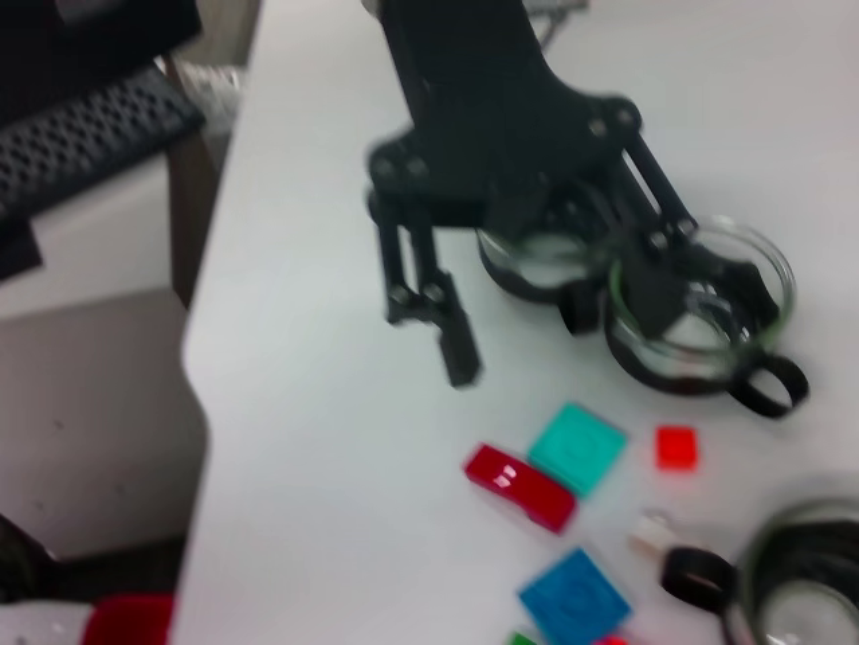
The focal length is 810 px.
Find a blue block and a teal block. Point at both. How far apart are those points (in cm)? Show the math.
Blue block: pixel (577, 608), depth ≈ 31.2 cm
Teal block: pixel (577, 446), depth ≈ 34.8 cm
Gap in the image plane ≈ 5.6 cm
Depth gap = 34.8 − 31.2 = 3.6 cm
Straight-line distance = √(gap in the image plane² + depth gap²) = √(5.6² + 3.6²) = 6.7 cm
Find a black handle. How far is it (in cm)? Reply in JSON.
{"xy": [783, 368], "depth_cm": 33.4}
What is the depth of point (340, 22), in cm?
55.7
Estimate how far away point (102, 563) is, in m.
1.124
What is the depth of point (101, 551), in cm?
108.3
